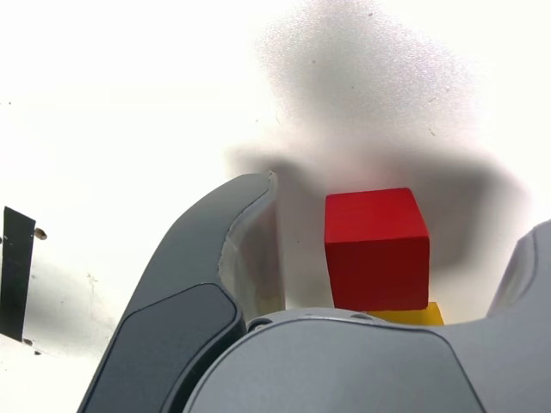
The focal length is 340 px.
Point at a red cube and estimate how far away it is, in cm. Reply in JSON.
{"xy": [376, 247], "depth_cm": 12.3}
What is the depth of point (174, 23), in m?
0.14
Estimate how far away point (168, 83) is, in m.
0.15
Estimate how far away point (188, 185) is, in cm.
17.6
